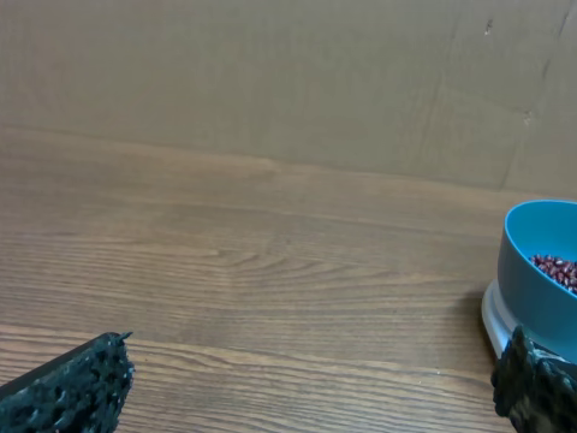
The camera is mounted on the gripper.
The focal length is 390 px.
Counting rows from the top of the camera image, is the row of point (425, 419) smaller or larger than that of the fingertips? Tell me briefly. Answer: The row number is larger for point (425, 419).
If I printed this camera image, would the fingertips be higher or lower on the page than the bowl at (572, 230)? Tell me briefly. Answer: The fingertips are lower in the camera image.
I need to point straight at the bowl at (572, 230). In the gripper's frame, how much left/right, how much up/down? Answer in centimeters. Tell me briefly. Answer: Move the gripper 23.4 cm right and 9.6 cm down.
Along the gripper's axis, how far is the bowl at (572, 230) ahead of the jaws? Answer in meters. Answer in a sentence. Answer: The remaining forward travel before the fingers are even with the bowl at (572, 230) is 0.247 m.
